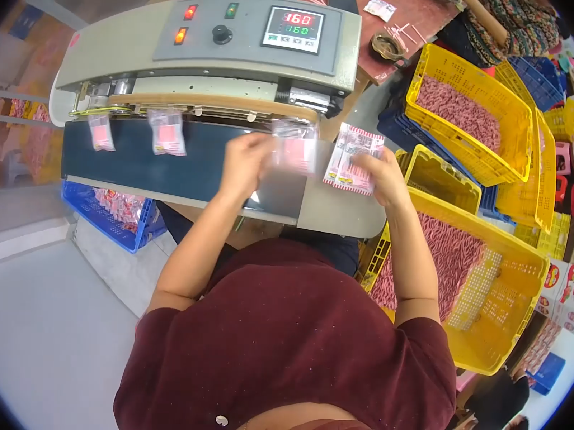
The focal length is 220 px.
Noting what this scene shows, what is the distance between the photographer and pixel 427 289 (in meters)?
0.30

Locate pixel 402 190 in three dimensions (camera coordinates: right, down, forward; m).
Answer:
(0.169, -0.035, 0.289)

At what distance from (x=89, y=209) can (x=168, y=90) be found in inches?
37.68

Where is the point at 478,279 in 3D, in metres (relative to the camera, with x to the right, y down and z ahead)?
(0.766, 0.264, 0.597)

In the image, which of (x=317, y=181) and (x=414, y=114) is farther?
(x=414, y=114)

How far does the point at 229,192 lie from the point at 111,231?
0.85 metres

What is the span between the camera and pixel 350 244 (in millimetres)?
529

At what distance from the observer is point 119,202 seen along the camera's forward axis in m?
0.82

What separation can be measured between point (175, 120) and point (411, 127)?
0.86 meters

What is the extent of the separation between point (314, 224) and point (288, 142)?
0.488 ft

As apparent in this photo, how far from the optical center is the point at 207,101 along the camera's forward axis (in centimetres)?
25.1

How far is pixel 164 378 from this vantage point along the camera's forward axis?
0.449 feet

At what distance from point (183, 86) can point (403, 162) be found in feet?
2.15

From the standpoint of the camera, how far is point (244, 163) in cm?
29.4

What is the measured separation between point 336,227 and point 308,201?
0.230ft

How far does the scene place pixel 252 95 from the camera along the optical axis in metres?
0.25

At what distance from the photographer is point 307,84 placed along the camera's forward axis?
10.10 inches

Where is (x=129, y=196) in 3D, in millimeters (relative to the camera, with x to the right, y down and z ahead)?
(-758, -85, 859)

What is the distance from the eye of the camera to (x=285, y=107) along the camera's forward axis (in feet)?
0.85
